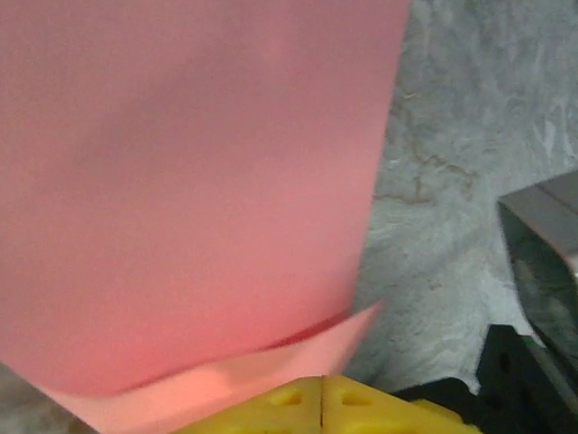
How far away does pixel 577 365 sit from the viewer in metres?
0.099

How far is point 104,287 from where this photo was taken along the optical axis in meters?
0.083

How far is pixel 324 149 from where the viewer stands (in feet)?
0.398

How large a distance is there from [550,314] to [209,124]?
90mm

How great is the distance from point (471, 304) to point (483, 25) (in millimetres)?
138

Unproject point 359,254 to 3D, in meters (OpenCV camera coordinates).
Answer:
(0.023, 0.012, 0.144)

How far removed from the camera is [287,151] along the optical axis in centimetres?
11.1

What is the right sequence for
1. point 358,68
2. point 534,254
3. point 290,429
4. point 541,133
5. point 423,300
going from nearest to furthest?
point 290,429 < point 534,254 < point 358,68 < point 423,300 < point 541,133

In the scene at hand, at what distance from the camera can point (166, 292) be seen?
93mm

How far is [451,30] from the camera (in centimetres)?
16.2

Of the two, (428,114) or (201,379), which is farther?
(428,114)

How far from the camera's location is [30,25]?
6.7 cm

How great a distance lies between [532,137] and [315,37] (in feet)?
0.679

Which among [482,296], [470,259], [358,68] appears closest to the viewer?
[358,68]

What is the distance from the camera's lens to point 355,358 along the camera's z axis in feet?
0.510

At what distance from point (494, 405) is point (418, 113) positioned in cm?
9.8

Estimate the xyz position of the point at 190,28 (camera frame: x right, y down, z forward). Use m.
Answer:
(-0.018, -0.035, 0.086)

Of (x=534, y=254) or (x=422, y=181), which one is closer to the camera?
(x=534, y=254)

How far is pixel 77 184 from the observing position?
7.6 centimetres

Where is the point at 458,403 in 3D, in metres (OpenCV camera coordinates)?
(0.050, 0.055, 0.129)

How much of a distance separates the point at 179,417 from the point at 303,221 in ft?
0.183

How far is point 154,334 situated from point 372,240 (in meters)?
0.080

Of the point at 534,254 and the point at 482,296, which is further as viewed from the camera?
the point at 482,296
